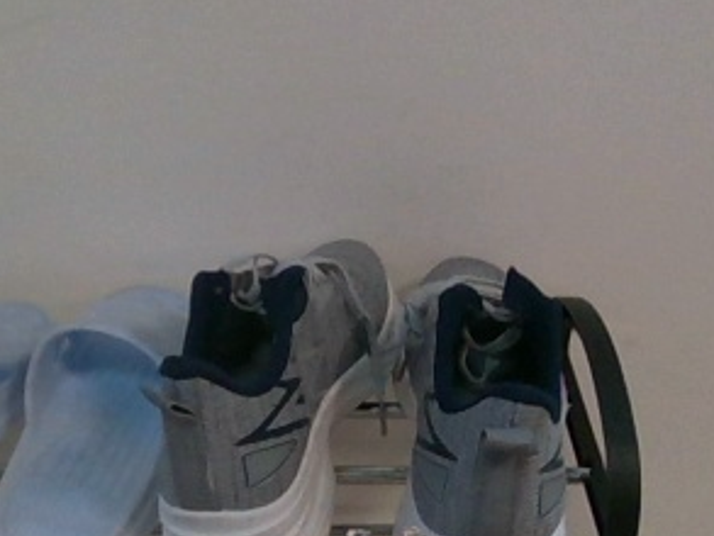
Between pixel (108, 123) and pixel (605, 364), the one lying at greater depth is pixel (108, 123).
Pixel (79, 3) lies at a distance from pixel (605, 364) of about 351 mm.
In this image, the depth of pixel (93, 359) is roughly 562 mm.
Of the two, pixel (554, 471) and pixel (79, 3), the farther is pixel (79, 3).
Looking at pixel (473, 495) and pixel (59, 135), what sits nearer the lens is pixel (473, 495).
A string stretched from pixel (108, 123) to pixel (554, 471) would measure 344 mm.
